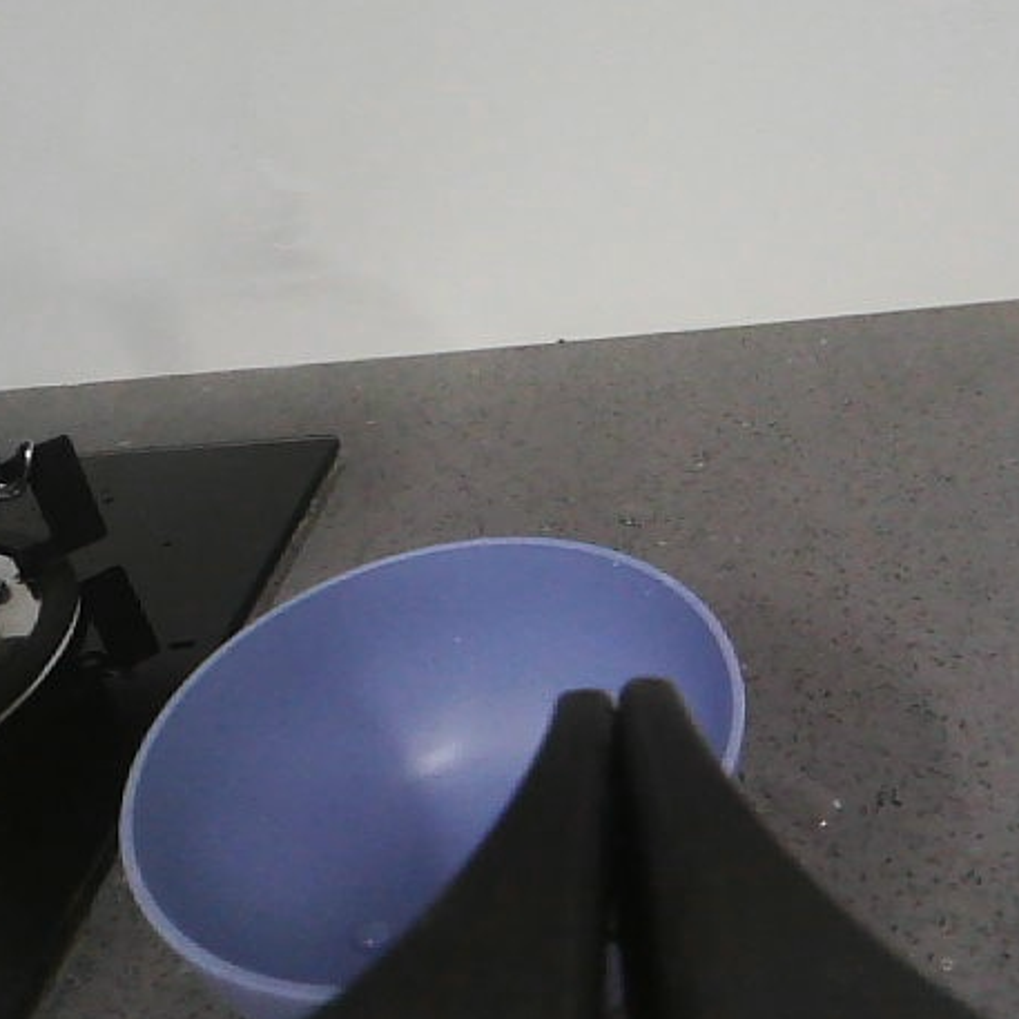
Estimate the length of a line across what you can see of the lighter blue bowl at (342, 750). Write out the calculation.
Actual size ≈ 14.8 cm
Edge pixels: (139, 900), (681, 586)
Apparent size = sqrt((681 - 139)^2 + (900 - 586)^2) = 626 px
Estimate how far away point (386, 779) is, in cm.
32.8
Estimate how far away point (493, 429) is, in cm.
54.7
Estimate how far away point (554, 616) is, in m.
0.331
